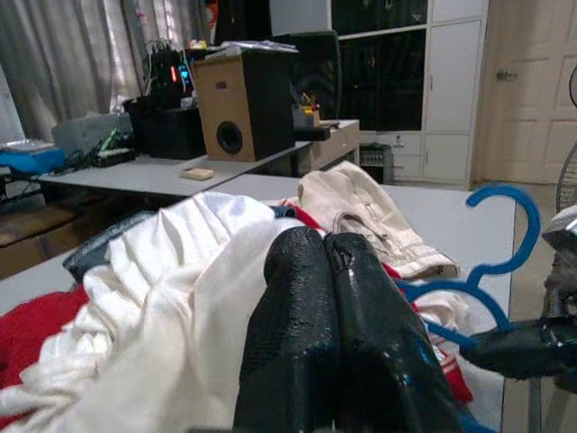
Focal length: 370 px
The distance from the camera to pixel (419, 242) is 53.4 cm.
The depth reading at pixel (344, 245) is 8.4 cm.
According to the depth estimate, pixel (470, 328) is 39.1 cm from the camera.
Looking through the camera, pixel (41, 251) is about 124.1 cm away.
